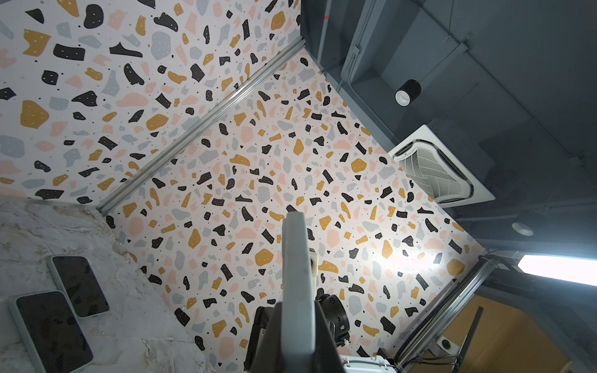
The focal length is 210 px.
<question>Length of the phone @ (71,271) (longest side) in meters?</question>
<answer>0.149 m.</answer>
<question>the depth at the phone @ (71,271) in meters?</question>
<answer>0.460 m.</answer>
